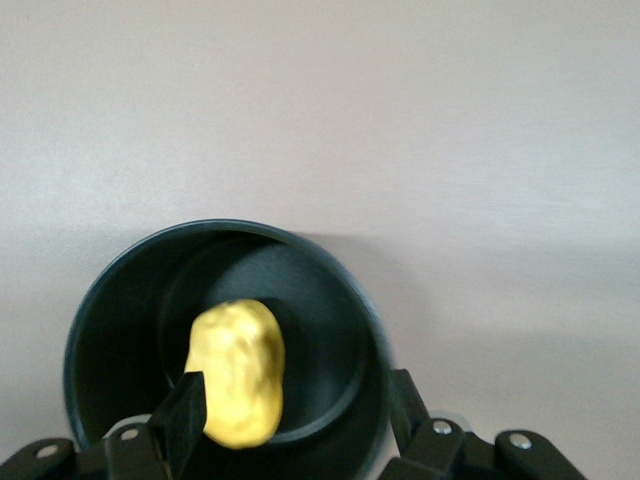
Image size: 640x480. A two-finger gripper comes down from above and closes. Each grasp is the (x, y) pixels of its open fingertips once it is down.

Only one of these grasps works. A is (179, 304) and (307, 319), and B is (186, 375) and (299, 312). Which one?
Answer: B

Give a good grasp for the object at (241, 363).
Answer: [[182, 354], [303, 380]]

